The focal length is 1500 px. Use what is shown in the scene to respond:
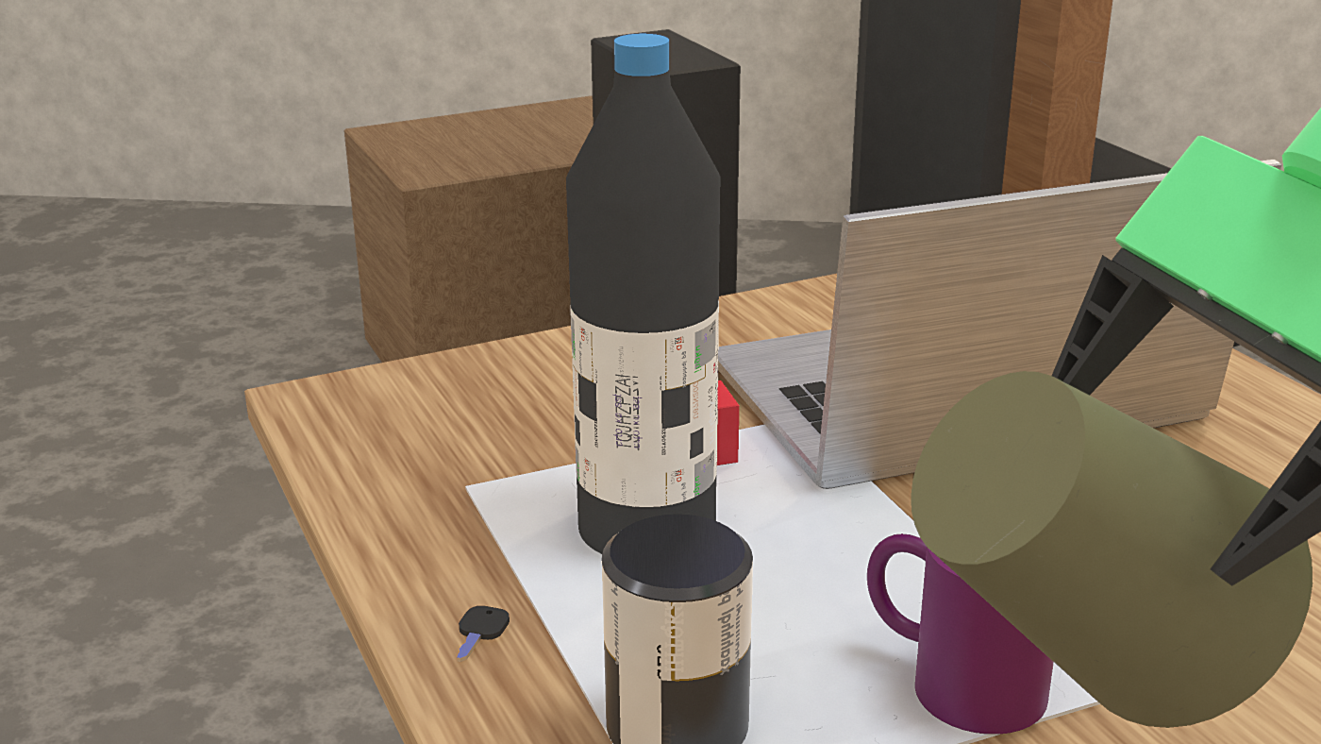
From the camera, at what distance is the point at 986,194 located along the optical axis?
7.885ft

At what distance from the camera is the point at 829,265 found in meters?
3.682

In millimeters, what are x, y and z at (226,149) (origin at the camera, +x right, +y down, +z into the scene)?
(-1168, -599, 4047)

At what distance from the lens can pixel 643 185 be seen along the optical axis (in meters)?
0.817

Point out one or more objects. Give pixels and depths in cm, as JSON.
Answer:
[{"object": "can", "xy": [677, 632], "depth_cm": 71.0}, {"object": "laptop", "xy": [961, 328], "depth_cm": 96.0}]

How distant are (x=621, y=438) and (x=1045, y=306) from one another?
29.8cm

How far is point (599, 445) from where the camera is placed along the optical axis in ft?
2.934

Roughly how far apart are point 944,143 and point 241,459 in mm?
1420

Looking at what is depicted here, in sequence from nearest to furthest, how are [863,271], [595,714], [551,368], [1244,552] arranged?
[1244,552] < [595,714] < [863,271] < [551,368]

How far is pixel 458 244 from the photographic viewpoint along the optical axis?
2.848 metres

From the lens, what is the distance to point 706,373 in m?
0.884

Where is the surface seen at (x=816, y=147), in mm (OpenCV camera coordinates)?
(402, -577, 3867)

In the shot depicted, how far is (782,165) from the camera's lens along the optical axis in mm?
3898

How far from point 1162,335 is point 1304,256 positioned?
60.6cm

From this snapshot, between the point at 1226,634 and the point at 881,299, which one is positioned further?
the point at 881,299

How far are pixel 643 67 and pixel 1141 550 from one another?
0.466 meters

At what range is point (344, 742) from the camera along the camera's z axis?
211.5 centimetres

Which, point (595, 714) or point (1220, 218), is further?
point (595, 714)
